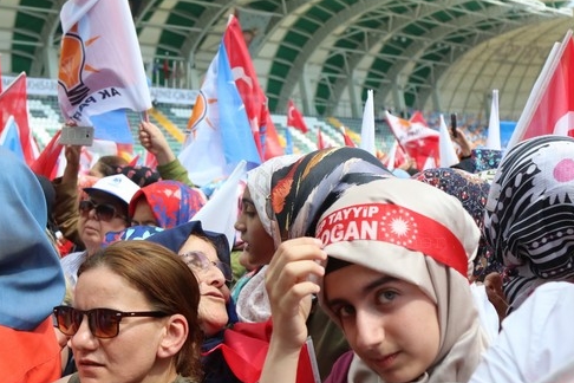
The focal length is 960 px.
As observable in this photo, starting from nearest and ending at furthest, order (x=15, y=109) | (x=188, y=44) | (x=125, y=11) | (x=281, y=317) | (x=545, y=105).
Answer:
1. (x=281, y=317)
2. (x=545, y=105)
3. (x=125, y=11)
4. (x=15, y=109)
5. (x=188, y=44)

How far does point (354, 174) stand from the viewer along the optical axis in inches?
82.7

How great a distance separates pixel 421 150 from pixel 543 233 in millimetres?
8172

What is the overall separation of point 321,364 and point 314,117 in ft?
105

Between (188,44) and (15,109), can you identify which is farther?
(188,44)

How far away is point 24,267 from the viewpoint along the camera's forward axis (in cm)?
215

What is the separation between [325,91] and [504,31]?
270 inches

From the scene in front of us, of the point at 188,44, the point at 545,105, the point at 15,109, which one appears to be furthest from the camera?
the point at 188,44

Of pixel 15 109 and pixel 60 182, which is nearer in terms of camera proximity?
pixel 60 182

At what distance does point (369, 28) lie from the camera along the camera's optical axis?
3412 cm

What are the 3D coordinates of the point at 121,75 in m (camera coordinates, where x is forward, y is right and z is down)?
(4.38, -0.76, -0.53)

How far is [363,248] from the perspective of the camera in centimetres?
148

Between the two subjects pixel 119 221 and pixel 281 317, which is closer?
pixel 281 317

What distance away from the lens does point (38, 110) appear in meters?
24.9

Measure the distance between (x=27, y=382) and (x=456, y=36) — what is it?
3566 cm

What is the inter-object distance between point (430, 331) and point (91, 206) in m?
2.53

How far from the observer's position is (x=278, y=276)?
56.3 inches

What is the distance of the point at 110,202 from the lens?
12.3ft

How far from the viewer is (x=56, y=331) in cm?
244

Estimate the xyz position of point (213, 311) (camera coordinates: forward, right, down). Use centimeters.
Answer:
(236, -18, 30)

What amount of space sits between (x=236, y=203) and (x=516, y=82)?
40.2 m

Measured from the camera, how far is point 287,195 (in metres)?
2.22

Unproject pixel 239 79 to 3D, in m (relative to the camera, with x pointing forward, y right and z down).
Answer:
(7.37, -0.37, -0.86)
